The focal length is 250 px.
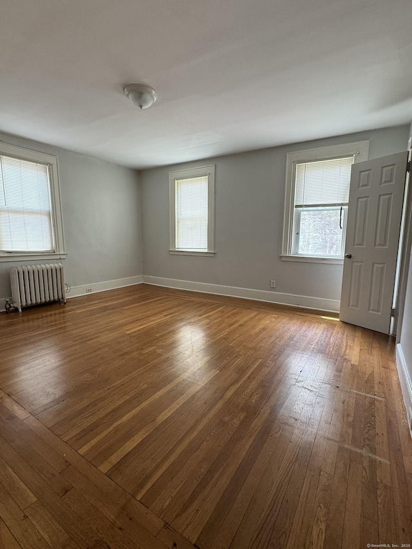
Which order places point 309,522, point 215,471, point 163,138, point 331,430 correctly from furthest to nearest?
point 163,138, point 331,430, point 215,471, point 309,522

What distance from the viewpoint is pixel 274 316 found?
3.77 metres

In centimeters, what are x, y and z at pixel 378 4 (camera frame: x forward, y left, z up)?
(158, -108, 169)

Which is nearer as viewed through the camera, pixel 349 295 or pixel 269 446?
pixel 269 446

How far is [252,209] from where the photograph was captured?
4586 millimetres

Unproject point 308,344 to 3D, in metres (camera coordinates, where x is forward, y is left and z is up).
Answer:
(2.80, -1.14, -0.78)

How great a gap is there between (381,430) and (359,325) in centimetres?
205

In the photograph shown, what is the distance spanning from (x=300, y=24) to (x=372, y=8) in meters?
0.43

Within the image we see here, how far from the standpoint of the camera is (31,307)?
4.20 meters

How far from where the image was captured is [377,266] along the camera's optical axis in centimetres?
315

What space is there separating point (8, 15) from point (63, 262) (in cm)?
364

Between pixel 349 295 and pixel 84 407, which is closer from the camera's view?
pixel 84 407

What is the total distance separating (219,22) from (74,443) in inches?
111

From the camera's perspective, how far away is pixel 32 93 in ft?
8.48

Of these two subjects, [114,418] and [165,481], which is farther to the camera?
[114,418]

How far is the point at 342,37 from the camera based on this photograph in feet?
6.05

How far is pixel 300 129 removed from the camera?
3.50 metres

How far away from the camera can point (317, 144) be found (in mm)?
3900

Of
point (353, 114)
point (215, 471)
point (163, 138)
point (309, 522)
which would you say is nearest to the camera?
point (309, 522)

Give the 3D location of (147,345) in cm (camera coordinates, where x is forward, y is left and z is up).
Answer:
(273, 63, -77)

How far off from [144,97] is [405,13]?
2.13 metres

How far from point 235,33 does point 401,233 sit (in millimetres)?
2627

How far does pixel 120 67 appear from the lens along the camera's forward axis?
7.17ft
